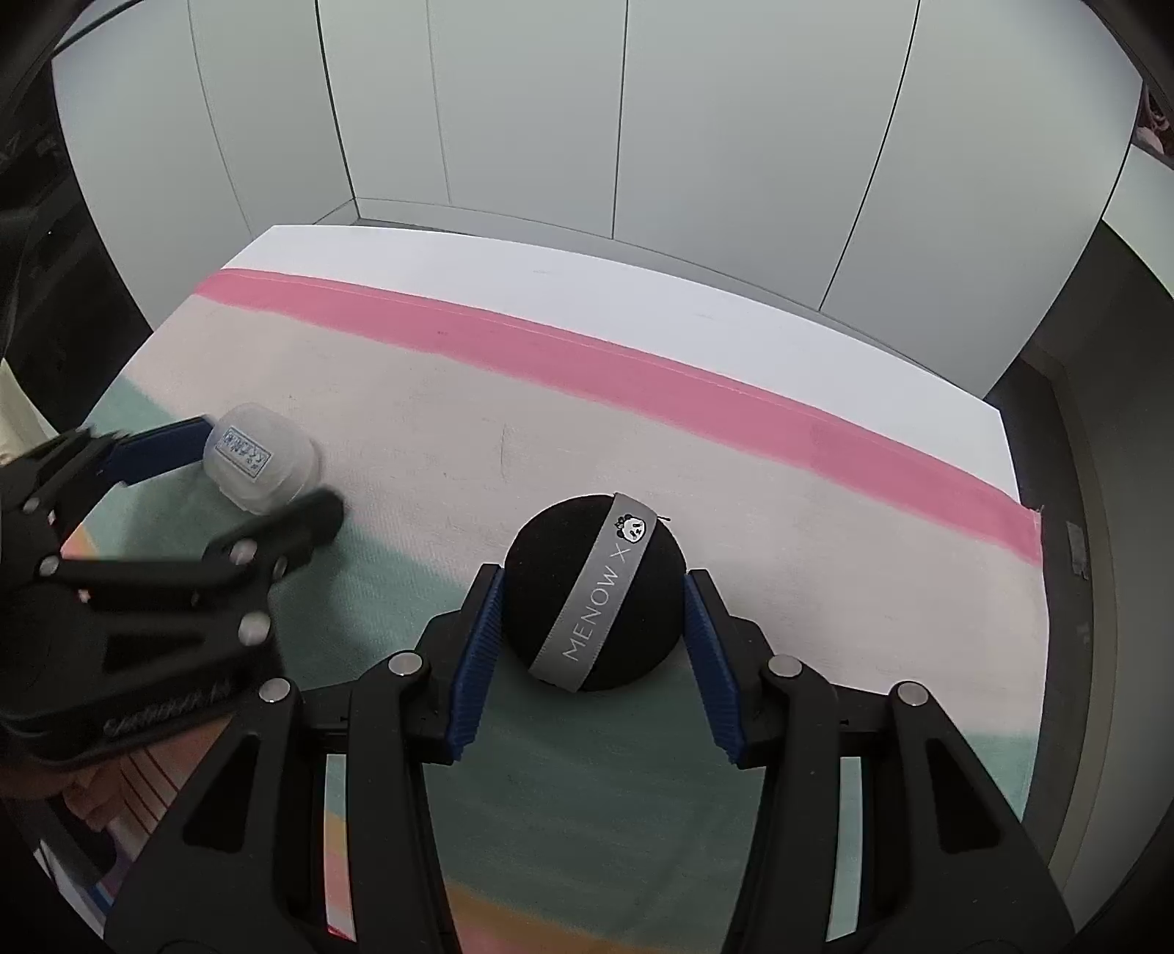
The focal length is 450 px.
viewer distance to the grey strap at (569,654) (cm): 10
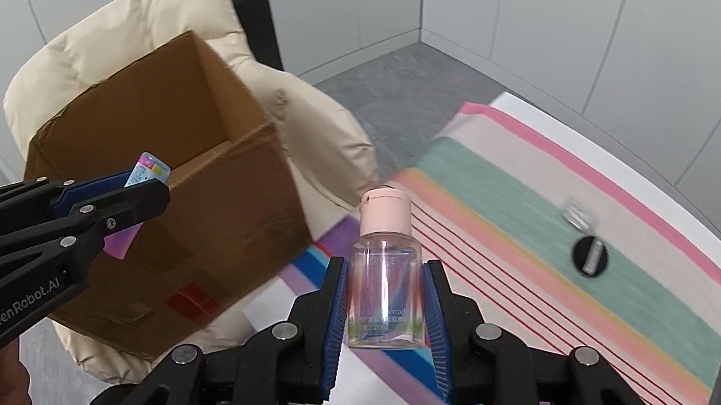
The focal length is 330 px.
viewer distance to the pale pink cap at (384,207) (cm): 12
